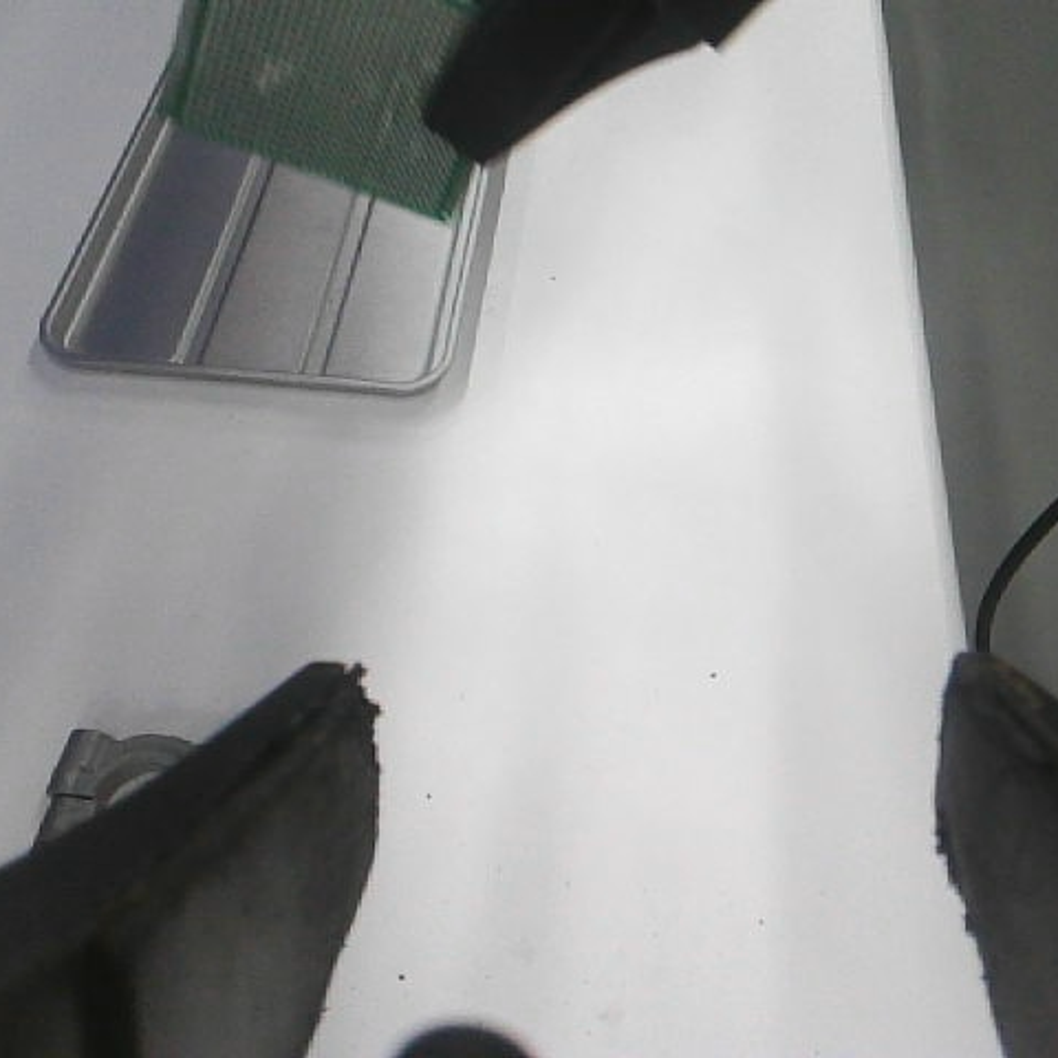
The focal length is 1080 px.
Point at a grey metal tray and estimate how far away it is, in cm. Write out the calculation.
Position in the image: (225, 263)
Opposite edges: (85, 230), (478, 300)
Span in pixels = sqrt((478 - 85)^2 + (300 - 230)^2) = 399 px
True span ≈ 15.1 cm
Distance from the camera = focal length * true span / span in pixels = 1080 * 15.1 / 399 = 40.9 cm
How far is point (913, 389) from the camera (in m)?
0.41
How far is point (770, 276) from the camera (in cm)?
44.2
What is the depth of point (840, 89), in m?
0.51
